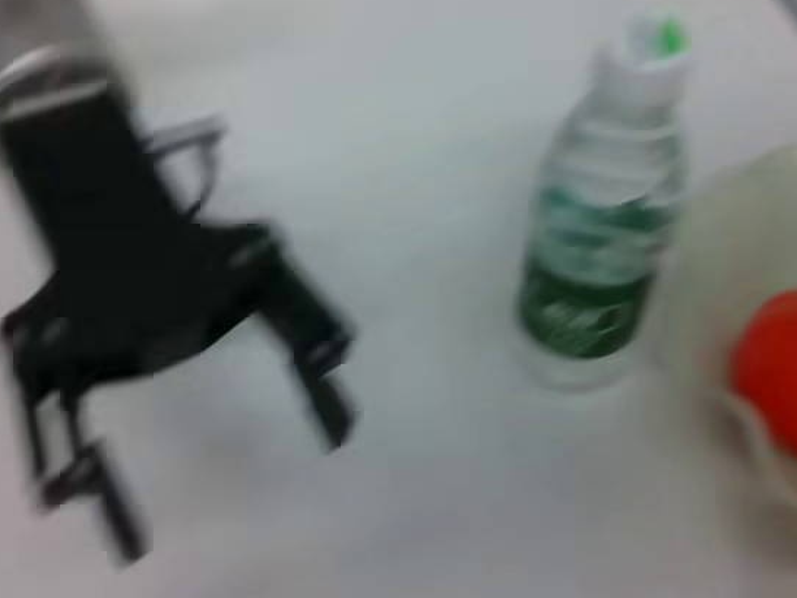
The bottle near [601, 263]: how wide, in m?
0.057 m.
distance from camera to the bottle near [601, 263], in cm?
35.3 cm.
